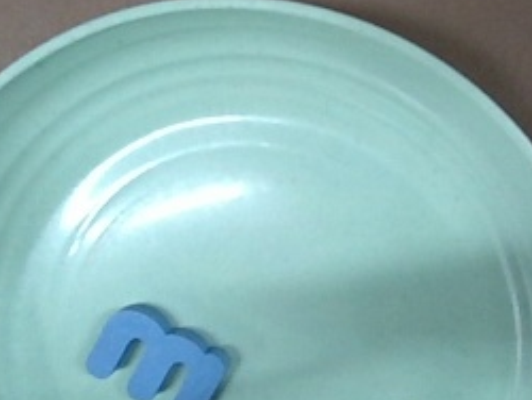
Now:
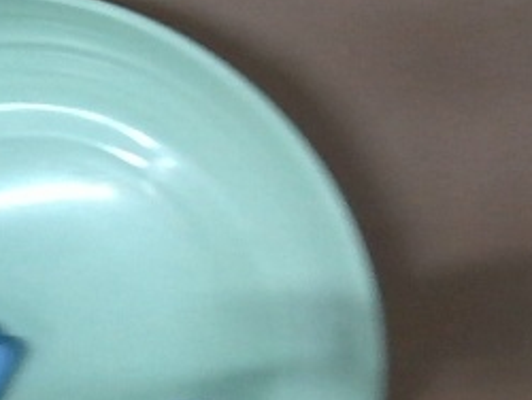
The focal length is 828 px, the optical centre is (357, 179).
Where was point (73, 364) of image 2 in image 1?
[282, 371]
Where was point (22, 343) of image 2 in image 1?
[231, 352]
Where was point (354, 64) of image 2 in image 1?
out of view
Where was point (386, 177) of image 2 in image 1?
out of view
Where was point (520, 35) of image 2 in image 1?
out of view
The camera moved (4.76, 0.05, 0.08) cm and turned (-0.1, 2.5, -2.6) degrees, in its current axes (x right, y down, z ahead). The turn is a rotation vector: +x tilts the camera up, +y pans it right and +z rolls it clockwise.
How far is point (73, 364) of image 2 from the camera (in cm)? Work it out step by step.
Same point in image 1: (282, 371)
Lens distortion: small
Corrected for the turn = (282, 371) rotated by (0.1, -2.5, 2.6) degrees = (237, 366)
Disparity in x = 237 - 73 = 164 px
Pixels from centre = 237 - 357 = -120 px
Depth = (focal length * move right - pixels from centre * move ahead) / disparity = (828 * 4.76 - (-120) * 0.08) / 164 = (3941.28 - (-9.6)) / 164 = 3950.88 / 164 = 24.1 cm
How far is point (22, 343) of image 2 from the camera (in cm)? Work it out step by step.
Same point in image 1: (231, 352)
Lens distortion: small
Corrected for the turn = (231, 352) rotated by (0.1, -2.5, 2.6) degrees = (186, 345)
Disparity in x = 186 - 22 = 164 px
Pixels from centre = 186 - 357 = -171 px
Depth = (focal length * move right - pixels from centre * move ahead) / disparity = (828 * 4.76 - (-171) * 0.08) / 164 = (3941.28 - (-13.68)) / 164 = 3954.96 / 164 = 24.1 cm
